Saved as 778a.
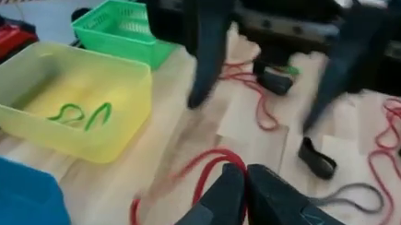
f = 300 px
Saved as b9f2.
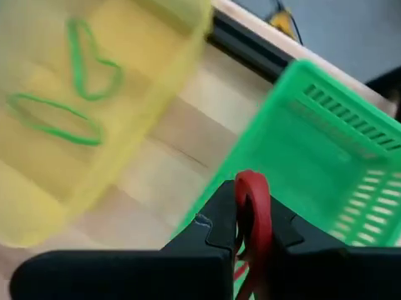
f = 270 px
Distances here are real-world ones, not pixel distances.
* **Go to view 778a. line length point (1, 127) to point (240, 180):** 39 cm.
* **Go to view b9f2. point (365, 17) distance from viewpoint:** 108 cm.
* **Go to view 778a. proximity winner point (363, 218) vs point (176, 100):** Point (363, 218).
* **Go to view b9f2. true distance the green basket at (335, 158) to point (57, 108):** 23 cm.
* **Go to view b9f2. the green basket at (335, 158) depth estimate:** 21 cm.
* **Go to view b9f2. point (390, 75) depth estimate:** 22 cm.
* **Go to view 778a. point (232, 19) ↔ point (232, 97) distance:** 25 cm.
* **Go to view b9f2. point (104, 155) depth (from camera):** 22 cm.
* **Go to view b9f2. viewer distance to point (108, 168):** 22 cm.
